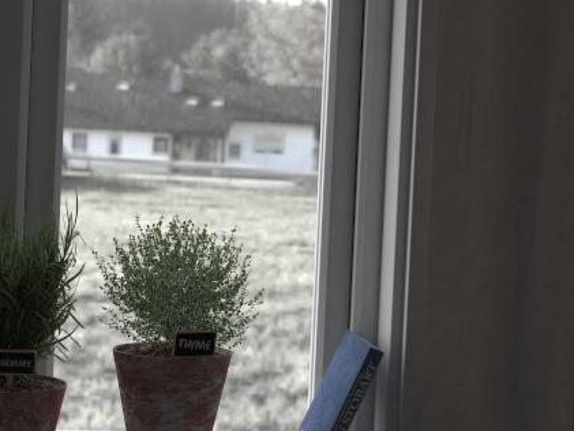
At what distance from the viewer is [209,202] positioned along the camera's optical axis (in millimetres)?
1690

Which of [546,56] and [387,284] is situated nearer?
[546,56]

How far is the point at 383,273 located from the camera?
1.67 m

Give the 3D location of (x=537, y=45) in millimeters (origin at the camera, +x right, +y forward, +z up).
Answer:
(316, 1534, 214)

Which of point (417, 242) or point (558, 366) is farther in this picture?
point (417, 242)

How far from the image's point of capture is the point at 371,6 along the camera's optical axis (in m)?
1.68

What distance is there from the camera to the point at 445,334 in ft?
5.06

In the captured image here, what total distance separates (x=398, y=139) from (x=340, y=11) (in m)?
0.21

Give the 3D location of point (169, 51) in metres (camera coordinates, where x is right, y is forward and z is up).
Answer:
(-0.16, 1.67, 0.23)

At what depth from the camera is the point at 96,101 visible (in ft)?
5.44

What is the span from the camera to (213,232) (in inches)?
66.6

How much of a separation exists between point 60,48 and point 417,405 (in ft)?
2.22

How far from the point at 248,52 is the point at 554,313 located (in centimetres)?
55

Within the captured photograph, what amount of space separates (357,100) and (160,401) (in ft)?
1.67

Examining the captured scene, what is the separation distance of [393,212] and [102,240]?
0.40 m

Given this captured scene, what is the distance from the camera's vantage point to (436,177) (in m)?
1.54

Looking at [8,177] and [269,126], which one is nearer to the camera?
[8,177]

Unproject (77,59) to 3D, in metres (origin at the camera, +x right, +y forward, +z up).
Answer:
(-0.29, 1.65, 0.21)

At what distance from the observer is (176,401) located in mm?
1505

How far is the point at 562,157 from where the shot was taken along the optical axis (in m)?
1.51

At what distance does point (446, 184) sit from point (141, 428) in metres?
0.49
